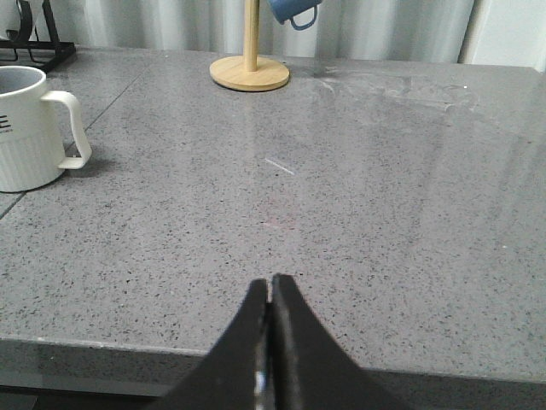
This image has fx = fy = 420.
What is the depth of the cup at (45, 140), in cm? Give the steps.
Real size ≈ 10.1 cm
Edges: (45, 75), (45, 184)
Size in pixels = 184 - 75 = 109 px
Distance = focal length * real size / size in pixels = 420 * 10.1 / 109 = 38.9 cm
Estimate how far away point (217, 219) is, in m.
0.378
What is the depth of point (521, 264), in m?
0.342
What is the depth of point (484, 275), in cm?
33.1
